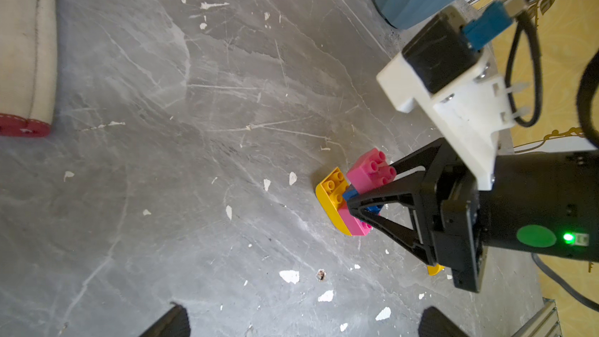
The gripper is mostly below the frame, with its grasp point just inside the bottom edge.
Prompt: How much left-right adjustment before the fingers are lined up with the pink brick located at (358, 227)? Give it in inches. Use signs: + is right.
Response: 2.2

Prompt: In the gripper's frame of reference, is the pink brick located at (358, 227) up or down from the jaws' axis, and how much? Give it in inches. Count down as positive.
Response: 2.1

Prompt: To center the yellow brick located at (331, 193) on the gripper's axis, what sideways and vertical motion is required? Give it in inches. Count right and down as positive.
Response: [1.2, 1.1]

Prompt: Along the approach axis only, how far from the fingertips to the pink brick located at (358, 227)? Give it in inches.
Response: 5.1

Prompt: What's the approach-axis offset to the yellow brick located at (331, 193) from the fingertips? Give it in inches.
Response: 5.9

